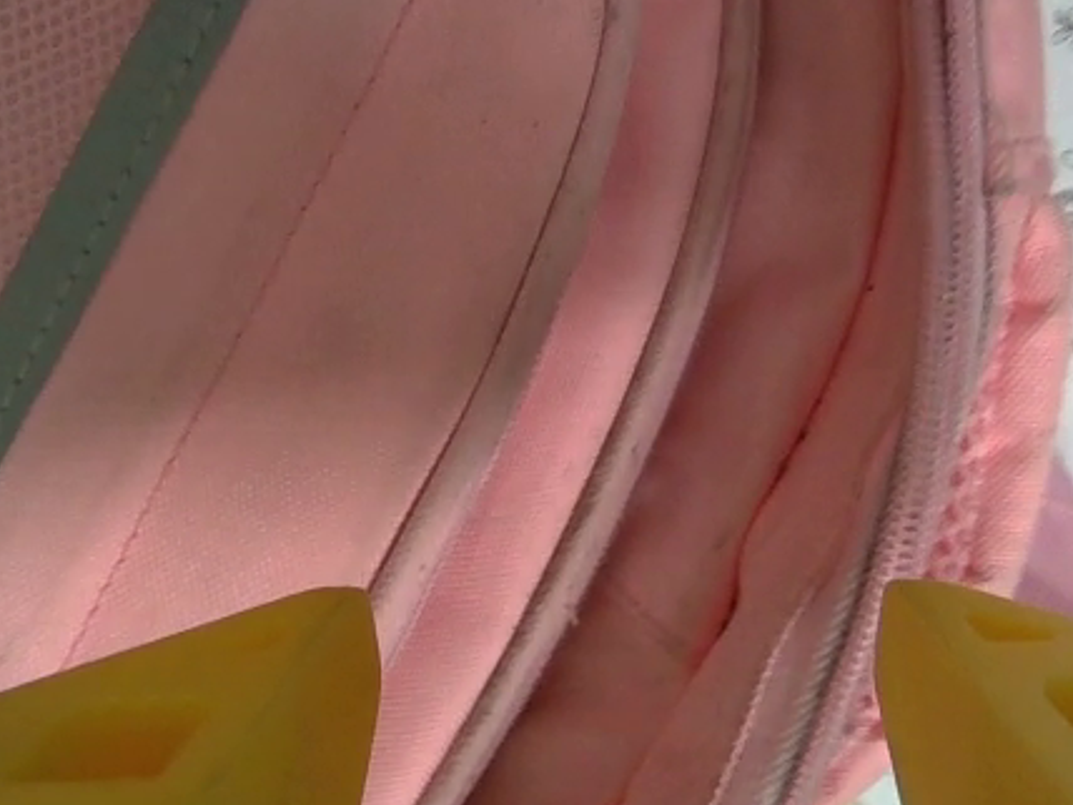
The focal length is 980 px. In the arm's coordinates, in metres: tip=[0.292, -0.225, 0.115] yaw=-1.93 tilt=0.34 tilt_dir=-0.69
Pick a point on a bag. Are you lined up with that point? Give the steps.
Bag: pixel (427, 131)
Where the gripper would land: (586, 462)
Offset right in the image ≈ -0.020 m
Offset up in the image ≈ 0.048 m
Image right, in the arm's axes = (cos(yaw), sin(yaw)) = (cos(-1.93), sin(-1.93)) = (-0.352, -0.936)
Image up, in the arm's axes = (-sin(yaw), cos(yaw)) = (0.936, -0.352)
Move = offset right × image right + offset up × image up = -0.020 × (-0.352, -0.936) + 0.048 × (0.936, -0.352) = (0.052, 0.002) m
Goal = tip + move = (0.292, -0.225) + (0.052, 0.002) = (0.344, -0.223) m
Length of the move = √(0.052² + 0.002²) = 0.052 m
Lined up (within 0.02 m)? 0.052 ≥ 0.02, so no
